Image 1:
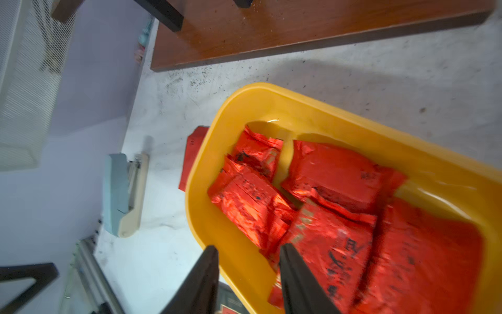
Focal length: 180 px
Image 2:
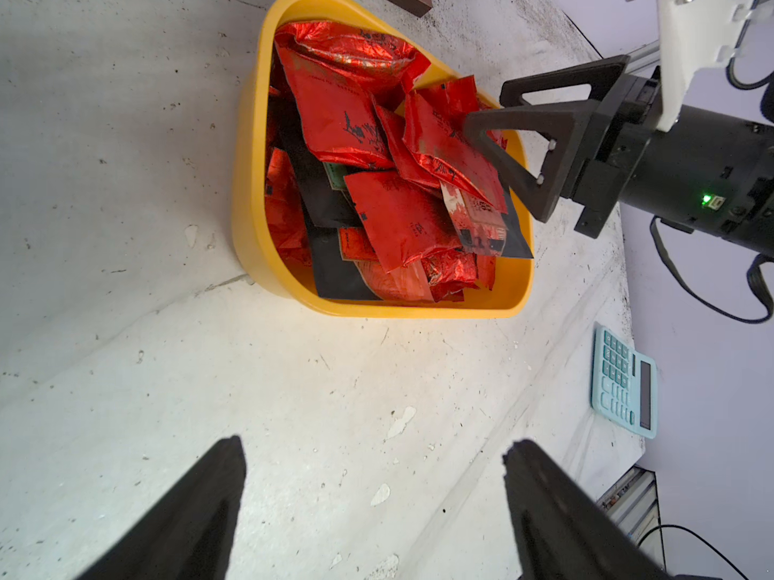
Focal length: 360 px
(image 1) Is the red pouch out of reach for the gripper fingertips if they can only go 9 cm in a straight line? Yep
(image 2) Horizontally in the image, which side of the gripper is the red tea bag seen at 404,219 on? Right
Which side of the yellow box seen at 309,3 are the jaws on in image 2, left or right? Right
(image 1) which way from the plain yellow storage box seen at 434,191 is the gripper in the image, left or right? Left
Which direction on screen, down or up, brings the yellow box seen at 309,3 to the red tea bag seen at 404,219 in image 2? Down
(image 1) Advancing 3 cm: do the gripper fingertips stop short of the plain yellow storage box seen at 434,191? Yep
